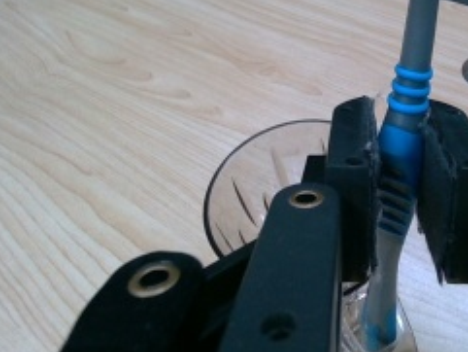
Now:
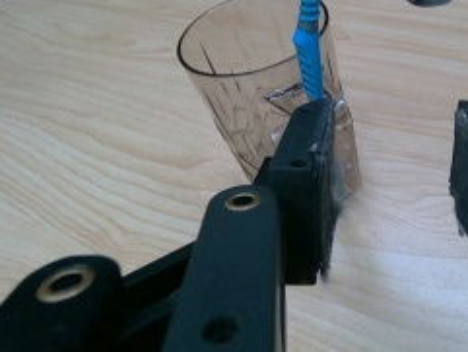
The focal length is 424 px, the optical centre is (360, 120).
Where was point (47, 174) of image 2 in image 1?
[35, 251]
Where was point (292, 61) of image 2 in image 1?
hidden
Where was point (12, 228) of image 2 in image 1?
out of view
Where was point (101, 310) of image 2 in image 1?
on the gripper
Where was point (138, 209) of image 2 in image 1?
hidden
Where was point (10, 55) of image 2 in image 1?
[13, 67]
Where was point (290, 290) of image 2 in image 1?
out of view
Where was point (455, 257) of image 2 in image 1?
out of view
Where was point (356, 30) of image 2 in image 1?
hidden
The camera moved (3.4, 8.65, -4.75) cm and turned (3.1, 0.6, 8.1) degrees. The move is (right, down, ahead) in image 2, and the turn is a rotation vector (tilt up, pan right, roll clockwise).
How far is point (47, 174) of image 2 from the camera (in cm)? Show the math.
Same point in image 1: (35, 251)
Lens distortion: small
With the camera's turn undone = (35, 251) rotated by (-3.1, -0.6, -8.1) degrees = (45, 324)
Parallax in y = 324 - 174 = 150 px
Pixels from centre = 324 - 120 = 204 px
Depth = (focal length * move down - pixels from centre * move ahead) / parallax = (424 * 8.65 - 204 * (-4.75)) / 150 = (3667.6 - (-969)) / 150 = 4636.6 / 150 = 30.9 cm
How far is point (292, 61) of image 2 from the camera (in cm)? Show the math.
Same point in image 1: hidden, so can't triangulate
Depth by eye ≈ 18.8 cm
